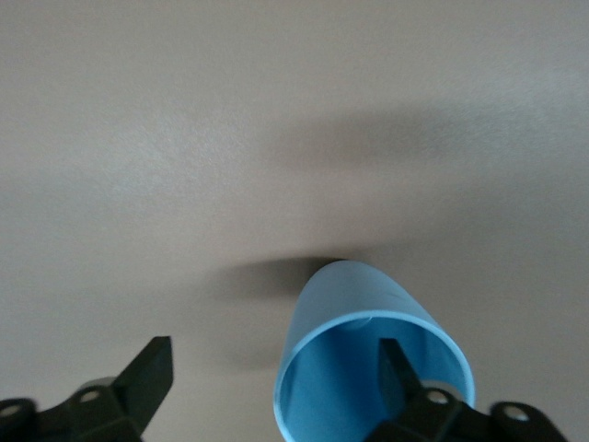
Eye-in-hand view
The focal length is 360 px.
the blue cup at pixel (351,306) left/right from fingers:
right by 3.2 centimeters
